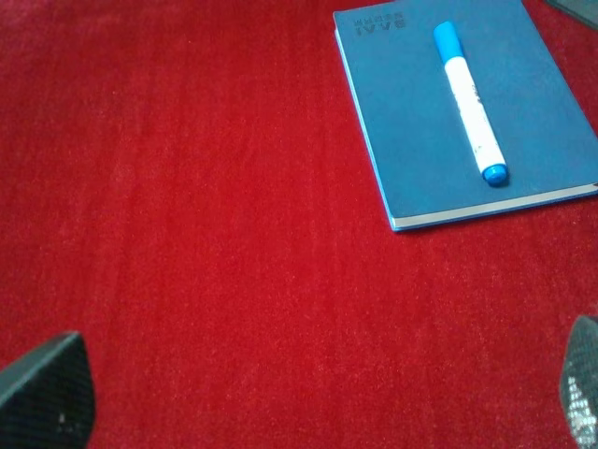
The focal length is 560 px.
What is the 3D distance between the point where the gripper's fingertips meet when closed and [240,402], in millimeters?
230

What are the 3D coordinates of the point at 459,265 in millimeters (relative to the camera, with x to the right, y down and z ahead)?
(101, 24, 371)

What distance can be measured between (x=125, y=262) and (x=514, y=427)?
319 millimetres

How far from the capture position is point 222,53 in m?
0.48

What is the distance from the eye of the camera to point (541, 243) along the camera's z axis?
375 millimetres

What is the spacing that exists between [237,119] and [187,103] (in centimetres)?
4.5

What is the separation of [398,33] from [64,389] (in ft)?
1.38

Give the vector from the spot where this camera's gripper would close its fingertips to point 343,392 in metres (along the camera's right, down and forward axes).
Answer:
(0.020, 0.067, 0.213)

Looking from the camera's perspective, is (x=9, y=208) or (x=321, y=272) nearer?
(x=321, y=272)

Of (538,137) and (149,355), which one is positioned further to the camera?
(538,137)

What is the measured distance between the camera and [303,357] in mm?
348

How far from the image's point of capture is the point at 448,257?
0.38 meters

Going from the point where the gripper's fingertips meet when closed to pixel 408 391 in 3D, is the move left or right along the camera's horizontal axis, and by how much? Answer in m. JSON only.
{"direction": "right", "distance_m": 0.058}

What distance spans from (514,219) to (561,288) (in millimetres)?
54

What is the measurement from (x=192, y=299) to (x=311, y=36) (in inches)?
9.85

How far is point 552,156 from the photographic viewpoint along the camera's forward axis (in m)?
0.39

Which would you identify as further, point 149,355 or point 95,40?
point 95,40

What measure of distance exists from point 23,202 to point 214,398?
0.683ft

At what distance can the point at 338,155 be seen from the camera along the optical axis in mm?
421

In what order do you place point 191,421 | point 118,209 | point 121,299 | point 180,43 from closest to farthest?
1. point 191,421
2. point 121,299
3. point 118,209
4. point 180,43

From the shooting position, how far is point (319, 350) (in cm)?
35.0

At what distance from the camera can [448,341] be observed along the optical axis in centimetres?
34.7

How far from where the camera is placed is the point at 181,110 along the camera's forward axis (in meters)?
0.45

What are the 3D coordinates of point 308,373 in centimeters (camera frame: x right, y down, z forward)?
(0.3, 8.8, 34.3)

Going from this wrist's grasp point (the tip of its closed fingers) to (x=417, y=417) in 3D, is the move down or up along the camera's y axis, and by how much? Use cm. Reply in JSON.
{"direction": "down", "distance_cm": 7.9}

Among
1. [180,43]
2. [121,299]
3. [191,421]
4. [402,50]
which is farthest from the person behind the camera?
[180,43]

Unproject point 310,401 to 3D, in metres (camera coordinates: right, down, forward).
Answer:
(0.004, 0.102, 0.335)
